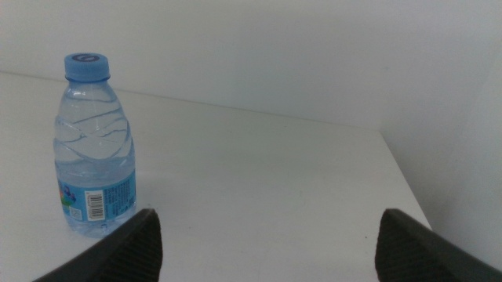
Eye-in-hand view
**Question:** How much lateral travel brings the tool tip in line with the bottle? Give it in cm. A rough figure will do. Reply in plain English.
**Answer:** Probably 13cm to the left.

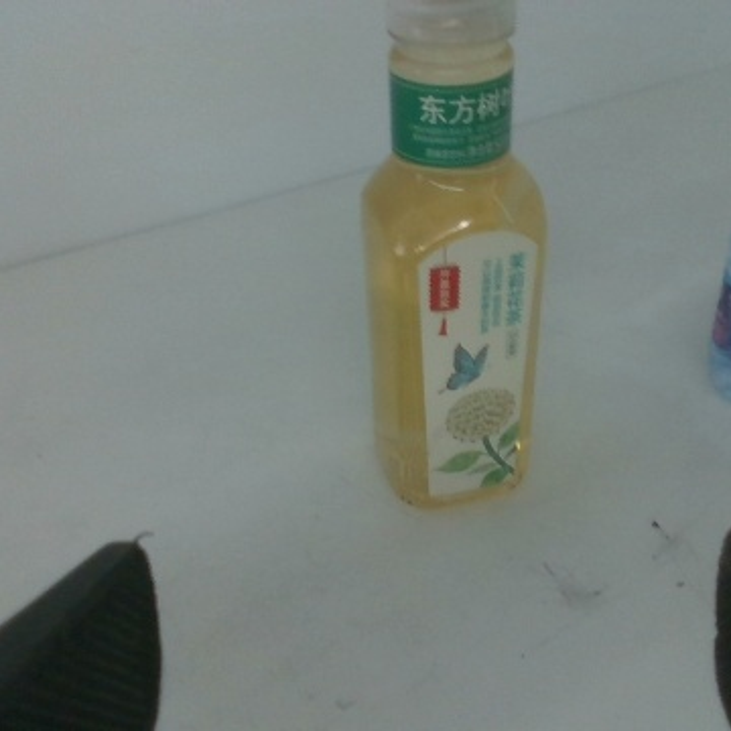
**Question:** How much lateral travel brings the tool tip in line with the bottle at [453, 212]? Give it in cm. A rough figure will do. Reply in plain English.
**Answer:** Probably 1cm to the right.

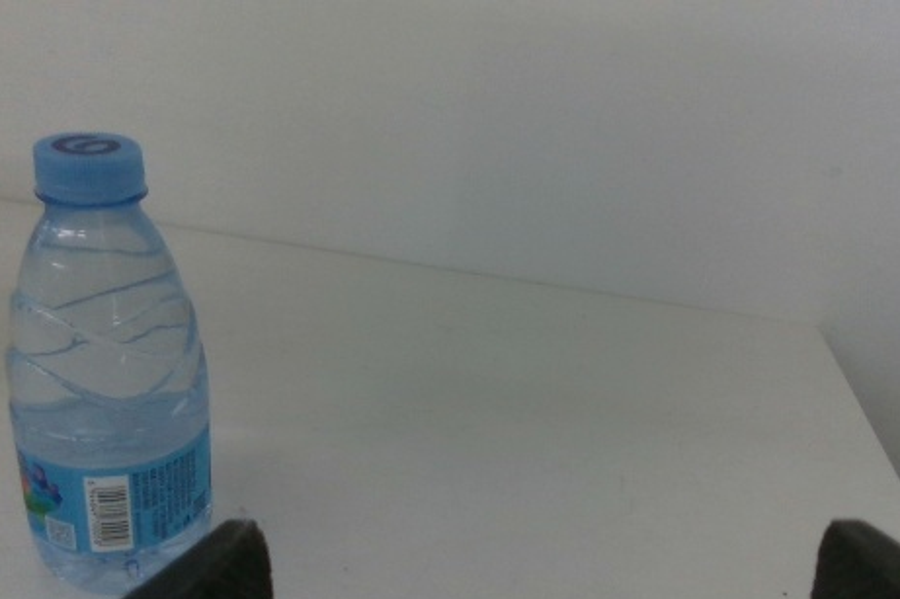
**Question:** How much lateral travel brings the tool tip in line with the bottle at [102, 354]? Give it in cm. A rough figure will do. Reply in plain English.
**Answer:** Probably 13cm to the left.

